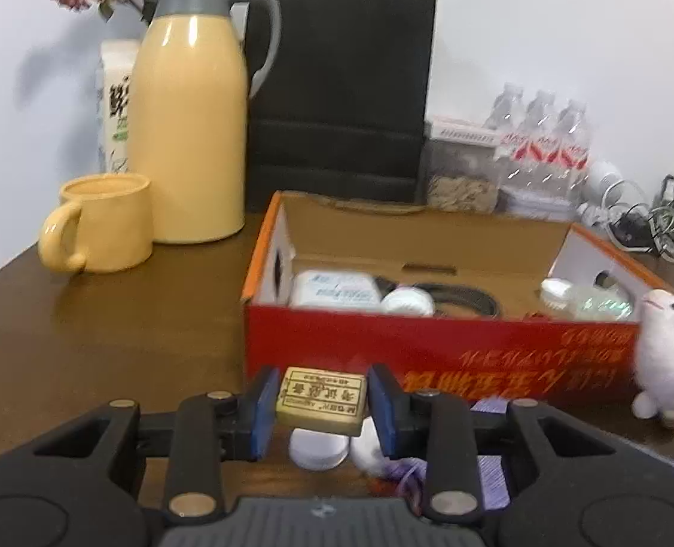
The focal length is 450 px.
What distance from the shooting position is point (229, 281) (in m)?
0.40

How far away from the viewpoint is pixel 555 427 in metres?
0.09

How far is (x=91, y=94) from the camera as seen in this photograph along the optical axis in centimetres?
62.6

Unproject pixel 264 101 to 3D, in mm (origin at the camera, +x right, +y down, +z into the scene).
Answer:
(-96, -227, 556)

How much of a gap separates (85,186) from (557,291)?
0.49 m

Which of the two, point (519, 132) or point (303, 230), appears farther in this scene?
point (519, 132)

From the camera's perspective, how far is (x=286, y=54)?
1.752ft

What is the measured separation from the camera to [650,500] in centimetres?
5.1

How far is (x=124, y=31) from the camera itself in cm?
58.8

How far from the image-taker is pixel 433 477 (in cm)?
6.9

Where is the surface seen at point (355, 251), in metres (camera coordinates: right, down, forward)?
(0.019, -0.022, 0.449)

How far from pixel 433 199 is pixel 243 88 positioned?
0.30 meters

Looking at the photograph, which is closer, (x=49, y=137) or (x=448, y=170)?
(x=448, y=170)

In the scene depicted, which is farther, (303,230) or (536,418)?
(303,230)

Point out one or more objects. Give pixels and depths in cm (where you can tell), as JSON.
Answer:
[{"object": "open cardboard box", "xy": [424, 343], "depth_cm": 23.0}, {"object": "white packet", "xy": [335, 289], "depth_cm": 30.2}, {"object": "small tan block", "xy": [322, 399], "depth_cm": 13.3}, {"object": "yellow thermos", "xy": [189, 128], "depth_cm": 42.0}, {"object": "wooden table", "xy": [58, 338], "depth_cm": 28.1}, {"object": "purple cloth pouch", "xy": [491, 470]}]

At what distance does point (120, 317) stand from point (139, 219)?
0.380 feet

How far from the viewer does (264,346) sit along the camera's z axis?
226 mm

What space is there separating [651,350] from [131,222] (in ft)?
1.35
